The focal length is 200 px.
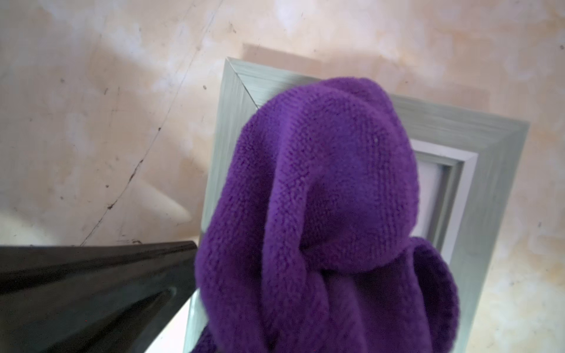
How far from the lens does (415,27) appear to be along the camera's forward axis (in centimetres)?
10.3

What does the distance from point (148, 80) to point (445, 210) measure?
171 mm

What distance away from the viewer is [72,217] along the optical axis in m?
0.120

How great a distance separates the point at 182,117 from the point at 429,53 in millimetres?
137

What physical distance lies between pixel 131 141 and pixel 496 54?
205 mm

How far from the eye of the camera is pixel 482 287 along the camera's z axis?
0.324 ft

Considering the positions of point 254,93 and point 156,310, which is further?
point 254,93

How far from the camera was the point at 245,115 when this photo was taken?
0.099 meters

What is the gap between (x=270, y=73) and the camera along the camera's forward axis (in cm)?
9.7

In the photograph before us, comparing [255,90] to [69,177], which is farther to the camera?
[69,177]

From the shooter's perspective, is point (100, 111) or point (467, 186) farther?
point (100, 111)

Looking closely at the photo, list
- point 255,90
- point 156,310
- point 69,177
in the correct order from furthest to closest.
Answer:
point 69,177, point 255,90, point 156,310

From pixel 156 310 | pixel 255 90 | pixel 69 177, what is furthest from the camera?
pixel 69 177

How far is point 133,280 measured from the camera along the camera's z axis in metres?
0.064

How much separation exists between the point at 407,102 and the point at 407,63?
29 mm

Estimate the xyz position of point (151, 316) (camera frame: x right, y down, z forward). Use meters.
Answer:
(-0.049, 0.050, 0.074)

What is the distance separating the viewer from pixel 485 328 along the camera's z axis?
0.114 meters

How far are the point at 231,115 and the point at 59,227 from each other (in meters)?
0.126

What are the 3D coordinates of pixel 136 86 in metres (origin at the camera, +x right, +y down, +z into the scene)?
(-0.083, -0.047, 0.112)

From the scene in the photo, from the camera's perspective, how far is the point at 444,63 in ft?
0.342

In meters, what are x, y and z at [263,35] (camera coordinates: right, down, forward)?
(-0.010, -0.070, 0.106)

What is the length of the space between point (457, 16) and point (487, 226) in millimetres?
100

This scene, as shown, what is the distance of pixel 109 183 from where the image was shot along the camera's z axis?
11.8 cm
